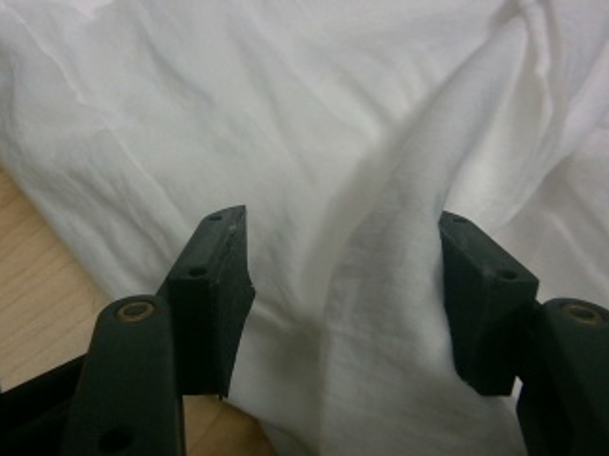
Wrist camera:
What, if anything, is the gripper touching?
The gripper's right finger appears to be touching a white cloth.
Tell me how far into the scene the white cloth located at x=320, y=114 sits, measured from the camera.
Around 15.4 centimetres
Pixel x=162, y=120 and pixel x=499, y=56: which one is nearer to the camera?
Pixel x=162, y=120
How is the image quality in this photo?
Slightly blurry and grainy
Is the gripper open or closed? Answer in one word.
Open
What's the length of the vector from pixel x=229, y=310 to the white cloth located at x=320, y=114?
Around 9.5 centimetres
